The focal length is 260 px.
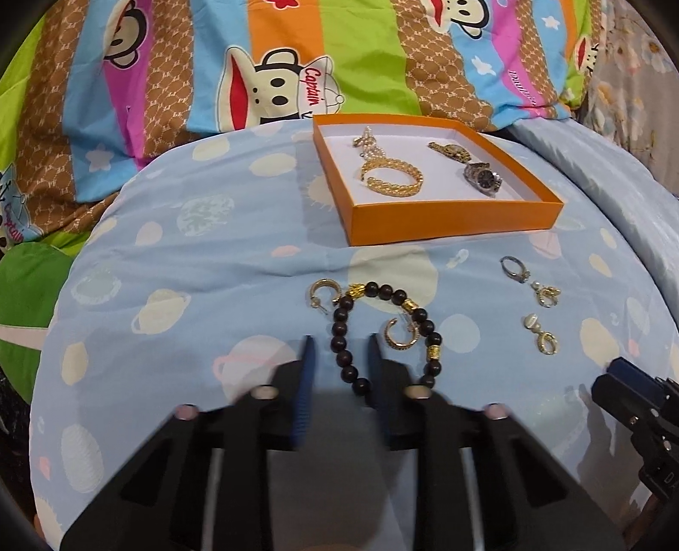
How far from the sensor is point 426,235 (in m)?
0.170

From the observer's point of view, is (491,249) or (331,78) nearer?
(491,249)

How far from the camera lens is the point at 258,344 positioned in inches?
5.00

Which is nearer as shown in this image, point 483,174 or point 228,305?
point 228,305

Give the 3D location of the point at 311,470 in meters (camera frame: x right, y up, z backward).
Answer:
(-0.012, -0.082, -0.089)

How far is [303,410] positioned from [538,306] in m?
0.159

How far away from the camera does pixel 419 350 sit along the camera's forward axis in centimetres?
12.6

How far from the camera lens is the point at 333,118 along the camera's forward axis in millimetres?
278

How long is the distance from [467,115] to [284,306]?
453 mm

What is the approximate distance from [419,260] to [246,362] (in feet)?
0.386

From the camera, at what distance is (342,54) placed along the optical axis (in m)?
0.338

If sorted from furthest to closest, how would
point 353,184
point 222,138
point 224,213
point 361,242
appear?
1. point 222,138
2. point 353,184
3. point 224,213
4. point 361,242

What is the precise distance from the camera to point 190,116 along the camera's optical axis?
0.335 m

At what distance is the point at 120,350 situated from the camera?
0.383ft

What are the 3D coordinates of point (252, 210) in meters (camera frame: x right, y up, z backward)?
(-0.068, 0.051, -0.195)

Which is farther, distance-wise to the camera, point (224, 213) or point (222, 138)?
point (222, 138)

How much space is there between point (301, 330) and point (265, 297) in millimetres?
30

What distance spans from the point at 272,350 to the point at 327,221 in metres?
0.101

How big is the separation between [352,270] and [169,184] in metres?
0.224

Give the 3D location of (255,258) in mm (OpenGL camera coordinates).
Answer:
(-53, 11, -163)

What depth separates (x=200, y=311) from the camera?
0.139 meters

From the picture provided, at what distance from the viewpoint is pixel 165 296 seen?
0.472 ft

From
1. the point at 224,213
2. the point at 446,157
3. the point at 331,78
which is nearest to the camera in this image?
the point at 224,213
